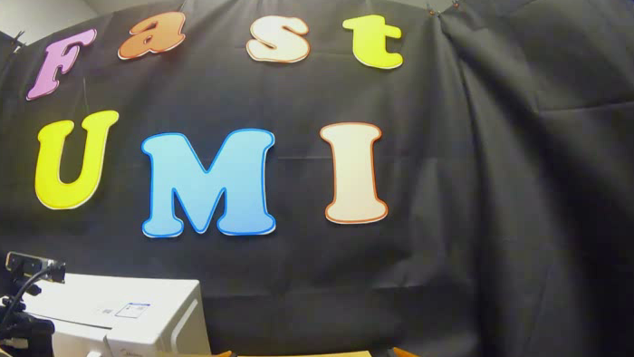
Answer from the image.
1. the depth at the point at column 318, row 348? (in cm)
64.4 cm
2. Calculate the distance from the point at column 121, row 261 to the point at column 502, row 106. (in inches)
44.9 in
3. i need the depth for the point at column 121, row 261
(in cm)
61.5 cm
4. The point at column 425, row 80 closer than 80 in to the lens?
yes
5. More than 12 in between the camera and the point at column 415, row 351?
yes
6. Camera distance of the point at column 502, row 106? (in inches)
26.6 in
